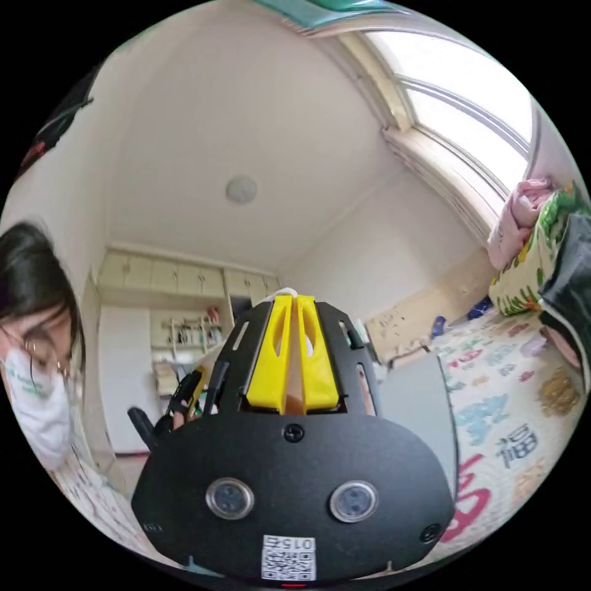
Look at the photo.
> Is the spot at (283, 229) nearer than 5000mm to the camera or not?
yes
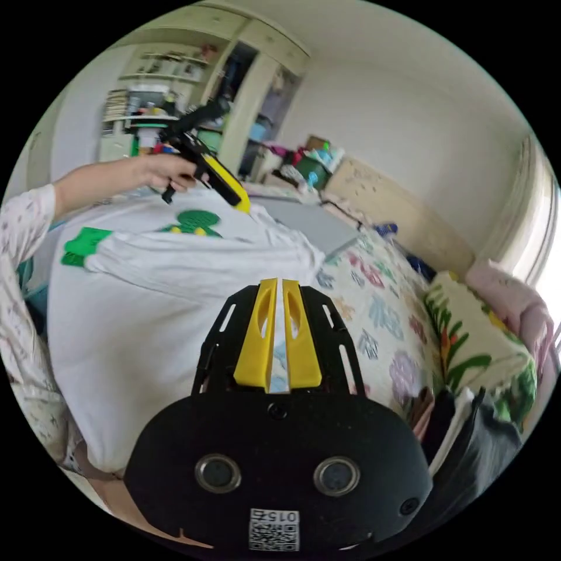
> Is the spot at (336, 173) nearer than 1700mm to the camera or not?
no
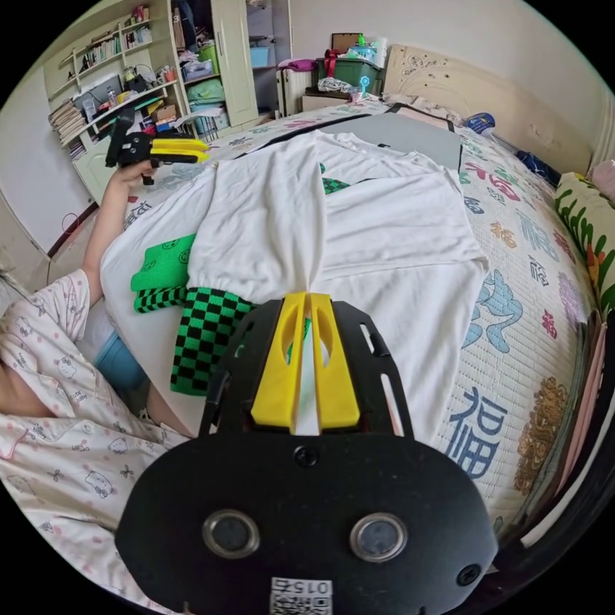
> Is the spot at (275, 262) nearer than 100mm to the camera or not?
no
